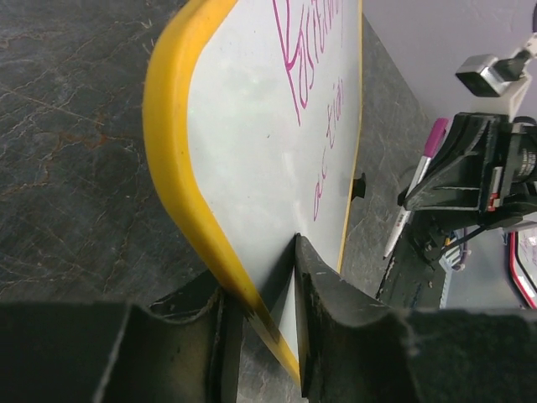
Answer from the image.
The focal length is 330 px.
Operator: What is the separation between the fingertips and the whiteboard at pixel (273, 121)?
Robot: 63 millimetres in a straight line.
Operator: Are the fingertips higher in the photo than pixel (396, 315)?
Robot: Yes.
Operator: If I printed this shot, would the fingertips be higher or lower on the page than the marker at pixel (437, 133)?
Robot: In the shot, the fingertips appear lower than the marker at pixel (437, 133).
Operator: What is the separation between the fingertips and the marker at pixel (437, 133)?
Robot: 283 millimetres in a straight line.
